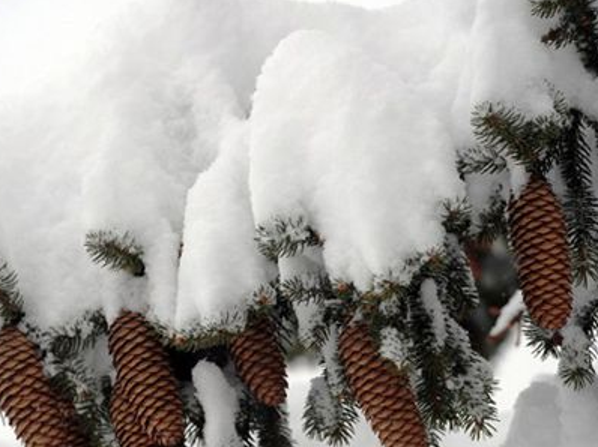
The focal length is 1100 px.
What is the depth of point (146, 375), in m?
0.81
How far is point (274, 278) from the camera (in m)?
0.80
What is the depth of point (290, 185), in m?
0.78
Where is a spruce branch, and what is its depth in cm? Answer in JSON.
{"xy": [580, 200], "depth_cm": 82.9}
